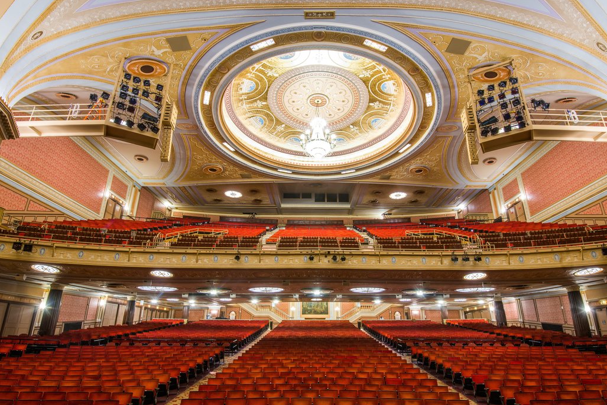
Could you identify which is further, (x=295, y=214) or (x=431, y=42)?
(x=295, y=214)

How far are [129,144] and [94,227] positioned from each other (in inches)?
202

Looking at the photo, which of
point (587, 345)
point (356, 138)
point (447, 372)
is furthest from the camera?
point (356, 138)

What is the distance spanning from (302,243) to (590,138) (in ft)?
33.4

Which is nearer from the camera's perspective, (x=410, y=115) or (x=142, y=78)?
(x=142, y=78)

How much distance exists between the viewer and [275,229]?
21030 mm

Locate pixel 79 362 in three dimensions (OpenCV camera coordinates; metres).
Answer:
(-4.51, 3.23, 6.44)

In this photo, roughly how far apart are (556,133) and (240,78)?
41.8ft

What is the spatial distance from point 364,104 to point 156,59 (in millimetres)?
10020

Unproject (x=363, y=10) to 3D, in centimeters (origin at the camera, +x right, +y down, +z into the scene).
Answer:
(182, -576, 966)

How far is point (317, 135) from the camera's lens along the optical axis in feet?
49.2

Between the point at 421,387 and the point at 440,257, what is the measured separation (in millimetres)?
5832

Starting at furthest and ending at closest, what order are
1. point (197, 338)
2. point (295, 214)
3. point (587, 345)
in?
point (295, 214) > point (197, 338) > point (587, 345)

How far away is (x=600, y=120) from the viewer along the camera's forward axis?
11.9 metres

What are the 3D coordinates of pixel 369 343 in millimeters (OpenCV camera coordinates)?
(2258, 4766, 10374)

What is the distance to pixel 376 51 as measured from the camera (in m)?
11.2

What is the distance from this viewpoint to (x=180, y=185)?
786 inches

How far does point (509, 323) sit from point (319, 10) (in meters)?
19.0

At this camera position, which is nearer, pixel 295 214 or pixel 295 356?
pixel 295 356

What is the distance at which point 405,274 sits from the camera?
10.5 metres

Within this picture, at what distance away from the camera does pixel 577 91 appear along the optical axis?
1056 cm

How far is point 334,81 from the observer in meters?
16.0

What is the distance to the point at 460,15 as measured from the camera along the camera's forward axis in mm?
9356
